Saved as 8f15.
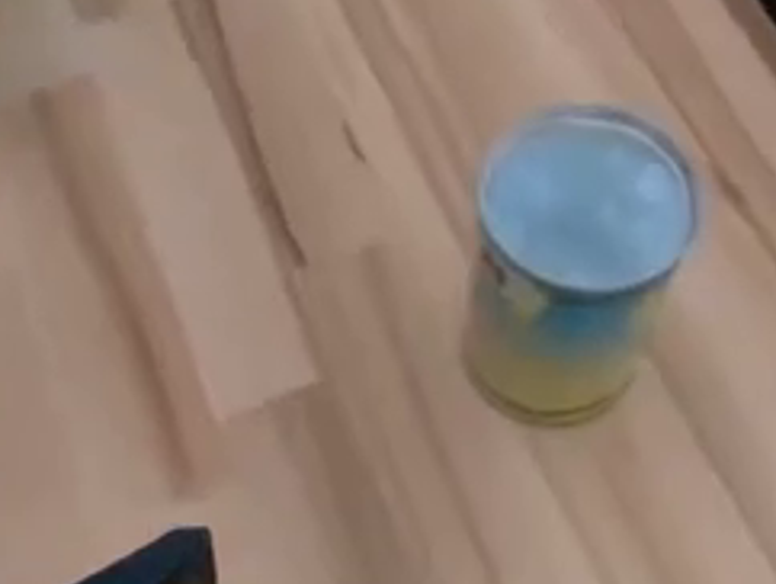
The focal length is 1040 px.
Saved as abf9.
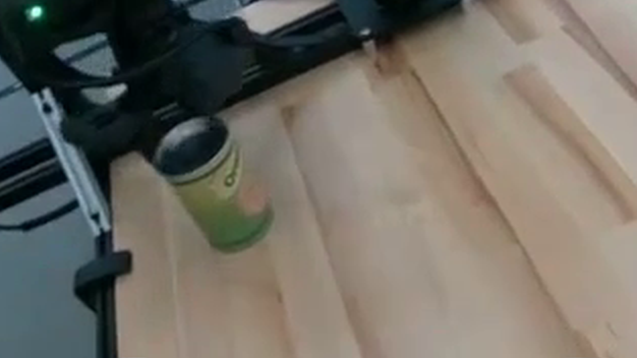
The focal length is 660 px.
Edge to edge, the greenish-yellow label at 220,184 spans 60 millimetres.
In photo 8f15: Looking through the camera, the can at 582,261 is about 309 millimetres away.
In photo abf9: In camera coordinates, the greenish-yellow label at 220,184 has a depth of 532 millimetres.
